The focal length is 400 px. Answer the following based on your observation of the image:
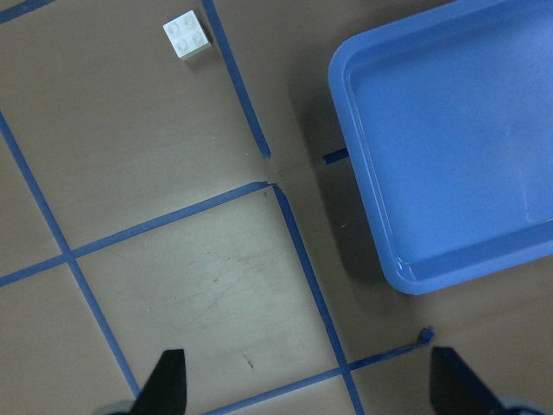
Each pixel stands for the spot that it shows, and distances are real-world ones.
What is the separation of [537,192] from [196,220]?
36.8cm

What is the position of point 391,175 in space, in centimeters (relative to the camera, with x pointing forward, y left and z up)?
(42.4, -12.0, 3.5)

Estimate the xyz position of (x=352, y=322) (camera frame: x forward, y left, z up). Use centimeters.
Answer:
(46.0, -8.5, -13.0)

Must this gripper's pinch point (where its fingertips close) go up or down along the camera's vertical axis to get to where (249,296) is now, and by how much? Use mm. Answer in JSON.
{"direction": "down", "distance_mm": 41}

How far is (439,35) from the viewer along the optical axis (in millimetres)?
391

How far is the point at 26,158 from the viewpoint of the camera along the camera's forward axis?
415 mm

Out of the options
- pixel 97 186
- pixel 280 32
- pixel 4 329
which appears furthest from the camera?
pixel 4 329

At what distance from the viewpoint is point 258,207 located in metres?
0.43

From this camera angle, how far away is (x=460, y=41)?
15.62 inches

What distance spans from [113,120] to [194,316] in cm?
23.0

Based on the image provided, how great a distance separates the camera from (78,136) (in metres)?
0.41

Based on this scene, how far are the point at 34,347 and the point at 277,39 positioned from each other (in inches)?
17.11

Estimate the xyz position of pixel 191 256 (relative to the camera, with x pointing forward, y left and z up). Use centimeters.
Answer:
(44.0, 9.6, -5.2)

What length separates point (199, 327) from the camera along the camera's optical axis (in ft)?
1.50

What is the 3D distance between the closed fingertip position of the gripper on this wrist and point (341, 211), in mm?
283

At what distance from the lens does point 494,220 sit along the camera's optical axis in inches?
17.17

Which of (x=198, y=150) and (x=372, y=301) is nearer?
(x=198, y=150)

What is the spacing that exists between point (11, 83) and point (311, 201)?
0.33 m

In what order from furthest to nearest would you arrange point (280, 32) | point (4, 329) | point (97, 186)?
point (4, 329) → point (97, 186) → point (280, 32)

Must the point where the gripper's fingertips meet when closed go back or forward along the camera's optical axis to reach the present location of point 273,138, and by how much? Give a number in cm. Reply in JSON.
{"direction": "forward", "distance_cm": 25.5}

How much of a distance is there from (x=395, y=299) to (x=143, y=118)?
0.34 metres

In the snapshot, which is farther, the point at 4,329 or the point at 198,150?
the point at 4,329

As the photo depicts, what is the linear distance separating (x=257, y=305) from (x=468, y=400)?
0.35m

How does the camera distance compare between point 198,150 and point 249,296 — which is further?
point 249,296

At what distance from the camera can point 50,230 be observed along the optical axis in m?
0.43

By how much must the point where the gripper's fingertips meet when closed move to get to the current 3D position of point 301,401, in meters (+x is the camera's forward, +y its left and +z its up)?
(0.320, -0.014, -0.173)

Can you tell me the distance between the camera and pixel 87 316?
1.486 feet
